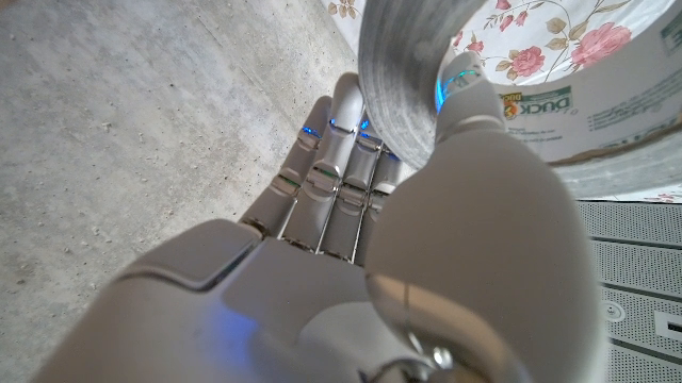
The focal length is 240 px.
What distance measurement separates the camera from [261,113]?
487mm

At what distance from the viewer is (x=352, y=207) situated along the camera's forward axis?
0.12 metres

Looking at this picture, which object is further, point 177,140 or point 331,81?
point 331,81

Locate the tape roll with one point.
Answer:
(597, 90)

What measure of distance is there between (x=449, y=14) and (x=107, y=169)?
1.494 ft

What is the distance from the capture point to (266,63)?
490 mm

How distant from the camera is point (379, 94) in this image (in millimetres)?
93

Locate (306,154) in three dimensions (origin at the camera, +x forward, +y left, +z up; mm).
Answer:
(124, 16, 21)

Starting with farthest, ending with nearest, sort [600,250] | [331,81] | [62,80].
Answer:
1. [600,250]
2. [331,81]
3. [62,80]

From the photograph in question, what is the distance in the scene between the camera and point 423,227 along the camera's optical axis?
5.3cm

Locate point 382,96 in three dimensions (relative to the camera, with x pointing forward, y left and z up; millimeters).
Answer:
(93, -18, 37)

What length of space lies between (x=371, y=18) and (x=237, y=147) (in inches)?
17.24

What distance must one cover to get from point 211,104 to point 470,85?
462 millimetres

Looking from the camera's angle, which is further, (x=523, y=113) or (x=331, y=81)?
(x=331, y=81)

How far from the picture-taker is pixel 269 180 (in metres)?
0.50

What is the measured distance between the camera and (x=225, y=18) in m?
0.44

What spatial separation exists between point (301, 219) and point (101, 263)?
1.309ft

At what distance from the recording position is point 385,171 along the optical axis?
0.13 m
